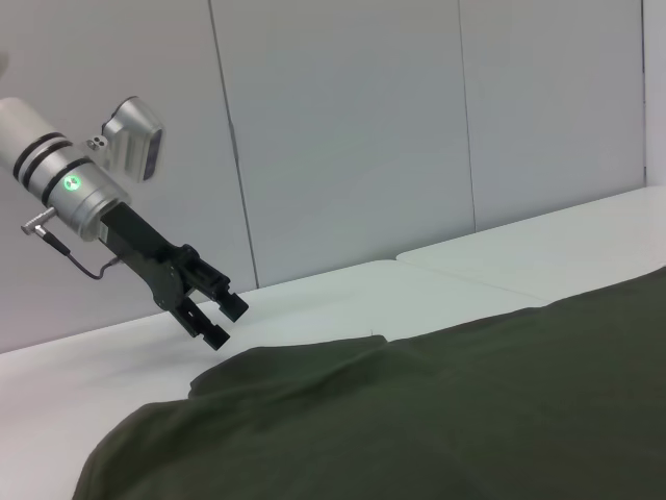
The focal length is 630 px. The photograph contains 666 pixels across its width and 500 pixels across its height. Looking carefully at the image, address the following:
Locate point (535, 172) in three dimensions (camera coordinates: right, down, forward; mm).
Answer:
(336, -136, 1084)

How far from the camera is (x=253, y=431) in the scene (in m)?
0.46

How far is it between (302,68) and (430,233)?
329mm

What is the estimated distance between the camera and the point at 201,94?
2.652 feet

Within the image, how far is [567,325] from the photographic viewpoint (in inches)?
23.05

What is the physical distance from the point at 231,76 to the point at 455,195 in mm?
404

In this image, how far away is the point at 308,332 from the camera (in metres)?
0.67

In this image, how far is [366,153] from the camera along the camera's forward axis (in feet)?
3.05

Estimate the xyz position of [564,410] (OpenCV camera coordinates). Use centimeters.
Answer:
(15.4, 10.9, 43.4)

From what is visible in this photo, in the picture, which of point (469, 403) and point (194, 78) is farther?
point (194, 78)

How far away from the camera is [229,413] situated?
487 millimetres

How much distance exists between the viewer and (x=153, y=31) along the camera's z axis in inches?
30.41

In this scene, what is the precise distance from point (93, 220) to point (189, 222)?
24.1 centimetres

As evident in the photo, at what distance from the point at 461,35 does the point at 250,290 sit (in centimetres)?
50.2

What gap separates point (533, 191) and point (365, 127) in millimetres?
349

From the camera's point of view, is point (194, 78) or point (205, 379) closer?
point (205, 379)

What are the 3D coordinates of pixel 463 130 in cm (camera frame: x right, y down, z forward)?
(19.8, -19.2, 100.2)

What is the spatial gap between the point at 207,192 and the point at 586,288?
1.569ft

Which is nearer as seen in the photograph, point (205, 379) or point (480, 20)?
point (205, 379)

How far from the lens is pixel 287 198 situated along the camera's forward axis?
88.4 cm

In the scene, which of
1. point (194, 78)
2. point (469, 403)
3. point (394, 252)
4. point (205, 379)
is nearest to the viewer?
point (469, 403)

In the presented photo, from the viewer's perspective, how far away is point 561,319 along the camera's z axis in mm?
606

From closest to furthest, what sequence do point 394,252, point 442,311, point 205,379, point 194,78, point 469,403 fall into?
point 469,403, point 205,379, point 442,311, point 194,78, point 394,252
